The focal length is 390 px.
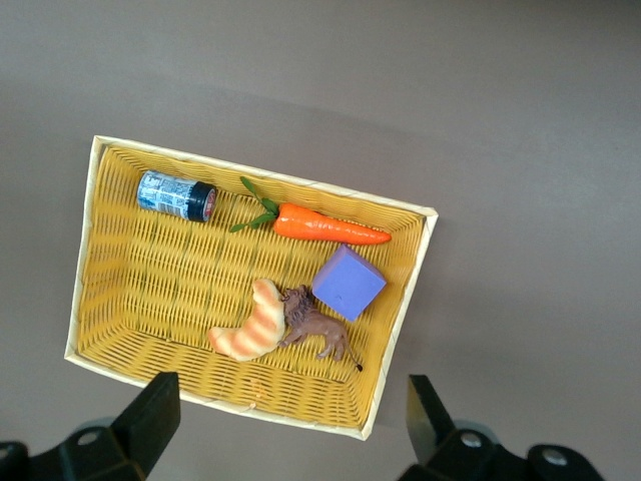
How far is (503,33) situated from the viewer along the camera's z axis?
453 millimetres

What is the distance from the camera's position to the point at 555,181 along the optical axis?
47.5cm

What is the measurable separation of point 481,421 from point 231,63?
56.7cm

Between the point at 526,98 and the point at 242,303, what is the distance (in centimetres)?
43.4

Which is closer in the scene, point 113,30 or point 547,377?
point 113,30

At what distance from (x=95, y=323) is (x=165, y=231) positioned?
5.70 inches

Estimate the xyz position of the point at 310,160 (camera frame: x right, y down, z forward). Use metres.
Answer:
(-0.015, -0.101, 0.482)

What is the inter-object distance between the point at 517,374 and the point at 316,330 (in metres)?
0.276

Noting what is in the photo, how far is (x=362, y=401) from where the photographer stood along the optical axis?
482mm

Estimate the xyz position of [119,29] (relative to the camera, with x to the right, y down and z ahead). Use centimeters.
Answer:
(-24.8, -25.9, 46.8)

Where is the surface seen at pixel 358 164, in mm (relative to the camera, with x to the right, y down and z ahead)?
(43, -96, 481)

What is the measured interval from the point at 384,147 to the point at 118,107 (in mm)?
335

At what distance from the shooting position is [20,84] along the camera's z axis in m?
0.482

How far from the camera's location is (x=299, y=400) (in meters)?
0.489

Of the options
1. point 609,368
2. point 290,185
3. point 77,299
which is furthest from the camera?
point 609,368

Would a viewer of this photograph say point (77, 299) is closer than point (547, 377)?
Yes

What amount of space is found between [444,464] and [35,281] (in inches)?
23.50

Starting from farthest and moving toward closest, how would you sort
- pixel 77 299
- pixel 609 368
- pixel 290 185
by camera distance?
pixel 609 368
pixel 77 299
pixel 290 185

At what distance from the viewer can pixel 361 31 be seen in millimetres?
458

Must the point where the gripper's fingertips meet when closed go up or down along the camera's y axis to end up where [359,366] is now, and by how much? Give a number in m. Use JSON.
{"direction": "down", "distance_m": 0.099}

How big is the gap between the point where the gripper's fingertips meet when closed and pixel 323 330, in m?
0.324

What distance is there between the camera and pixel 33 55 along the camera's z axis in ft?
1.562

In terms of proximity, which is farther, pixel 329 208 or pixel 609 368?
pixel 609 368

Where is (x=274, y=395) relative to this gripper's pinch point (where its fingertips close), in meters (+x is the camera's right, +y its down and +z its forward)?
(-0.050, 0.134, 0.325)

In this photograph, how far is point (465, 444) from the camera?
102mm

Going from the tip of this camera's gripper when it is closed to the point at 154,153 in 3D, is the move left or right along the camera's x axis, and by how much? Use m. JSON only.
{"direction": "left", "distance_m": 0.174}

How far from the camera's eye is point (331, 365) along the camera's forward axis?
0.515 meters
